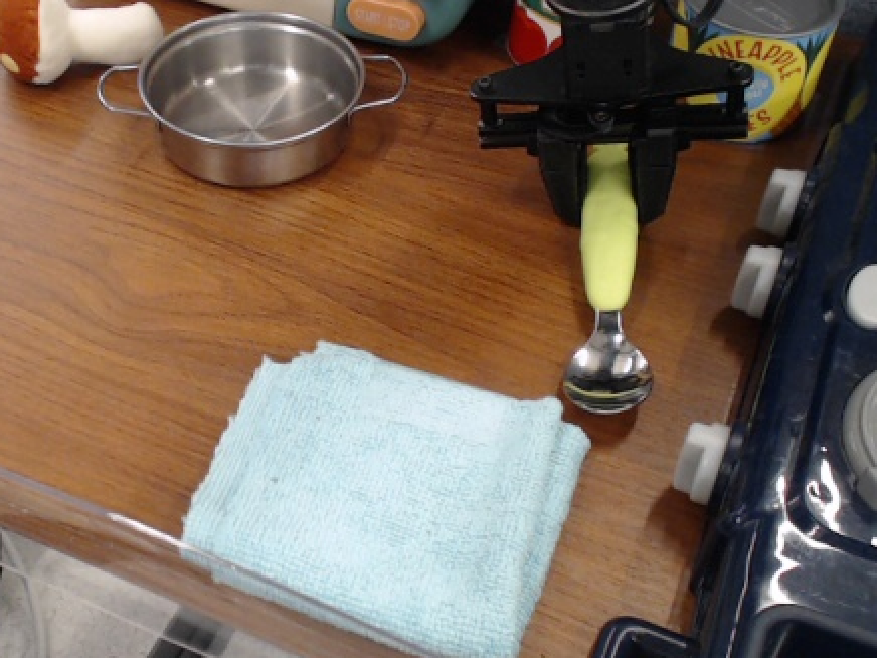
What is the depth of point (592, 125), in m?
0.48
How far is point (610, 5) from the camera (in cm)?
42.4
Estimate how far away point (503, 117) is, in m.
0.49
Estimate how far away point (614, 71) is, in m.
0.45
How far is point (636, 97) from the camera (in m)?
0.46
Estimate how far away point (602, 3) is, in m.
0.42
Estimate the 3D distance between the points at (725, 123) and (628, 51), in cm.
5.5
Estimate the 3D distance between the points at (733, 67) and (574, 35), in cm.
6.5
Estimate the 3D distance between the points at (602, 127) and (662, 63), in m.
0.03
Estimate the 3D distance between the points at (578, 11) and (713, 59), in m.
0.07
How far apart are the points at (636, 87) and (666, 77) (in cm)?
1.6
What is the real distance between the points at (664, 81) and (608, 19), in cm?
4.9
